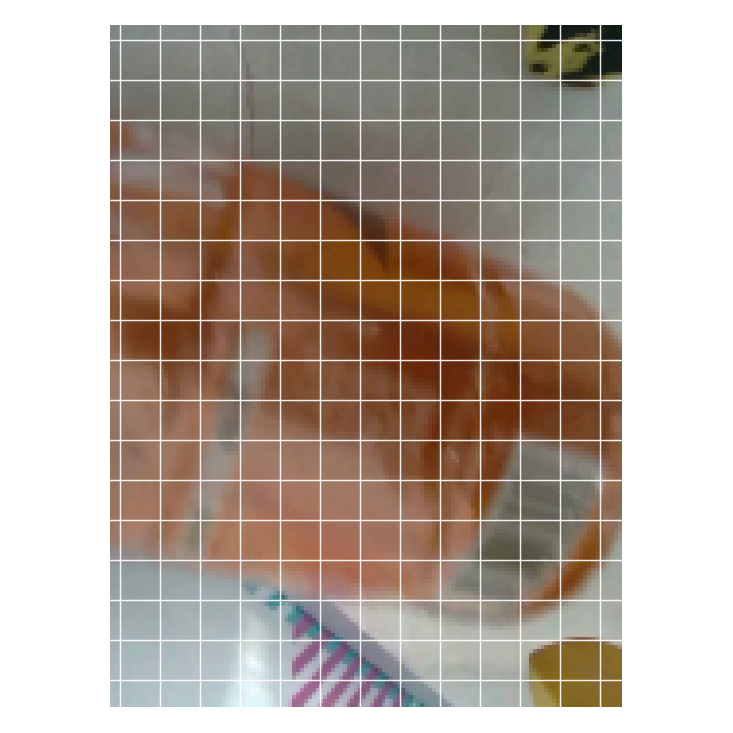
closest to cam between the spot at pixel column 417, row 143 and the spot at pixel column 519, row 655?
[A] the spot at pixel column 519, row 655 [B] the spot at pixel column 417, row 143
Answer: B
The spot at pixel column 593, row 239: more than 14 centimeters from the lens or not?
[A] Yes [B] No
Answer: B
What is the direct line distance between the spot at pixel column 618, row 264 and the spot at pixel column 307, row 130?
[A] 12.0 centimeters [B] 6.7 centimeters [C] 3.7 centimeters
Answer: B
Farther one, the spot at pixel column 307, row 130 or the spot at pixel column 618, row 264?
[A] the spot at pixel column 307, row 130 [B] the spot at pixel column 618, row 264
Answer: B
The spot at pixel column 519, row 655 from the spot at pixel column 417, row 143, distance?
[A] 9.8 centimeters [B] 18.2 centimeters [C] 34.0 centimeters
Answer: B
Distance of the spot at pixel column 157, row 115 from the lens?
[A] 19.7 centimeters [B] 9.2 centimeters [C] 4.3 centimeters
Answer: B
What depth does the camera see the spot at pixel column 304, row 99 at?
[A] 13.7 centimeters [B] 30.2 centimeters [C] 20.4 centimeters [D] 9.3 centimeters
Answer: D
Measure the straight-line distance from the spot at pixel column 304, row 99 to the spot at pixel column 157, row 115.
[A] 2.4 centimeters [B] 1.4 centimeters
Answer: A
